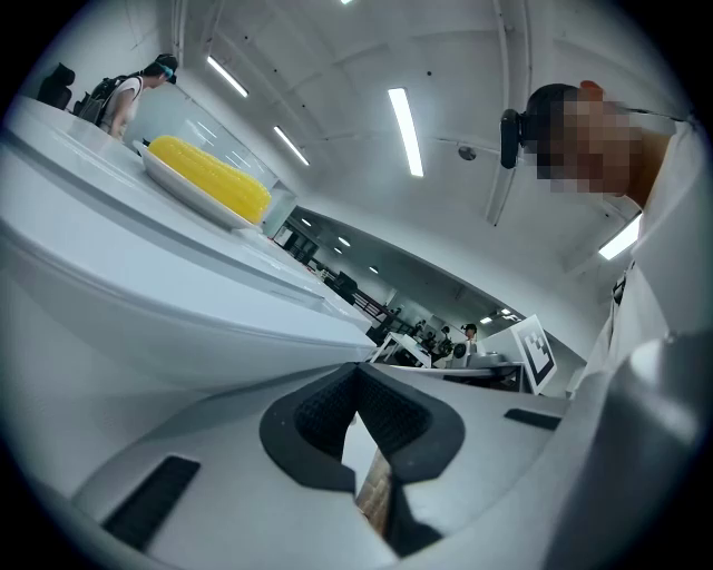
greater camera distance (the point at (315,140), the point at (436,140)) = the point at (315,140)
greater camera distance (the point at (222,146), the point at (497,325)) = the point at (497,325)
greater camera distance (the point at (425,365), the point at (488,307)) = the point at (488,307)
